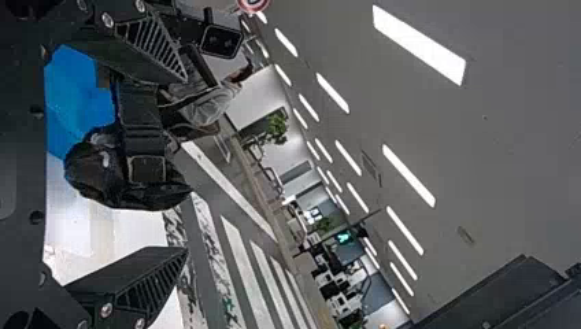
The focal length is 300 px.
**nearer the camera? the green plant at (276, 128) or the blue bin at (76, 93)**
It looks like the blue bin is nearer.

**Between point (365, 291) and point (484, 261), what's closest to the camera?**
That's point (484, 261).

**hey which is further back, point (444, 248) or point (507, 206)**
Point (444, 248).

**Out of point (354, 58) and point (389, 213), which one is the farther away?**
Point (389, 213) sits farther back.

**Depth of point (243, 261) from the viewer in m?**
Point (243, 261) sits about 3.77 m away.

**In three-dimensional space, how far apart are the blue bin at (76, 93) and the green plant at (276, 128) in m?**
About 6.60 m.

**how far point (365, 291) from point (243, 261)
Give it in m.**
Roughly 5.98 m.

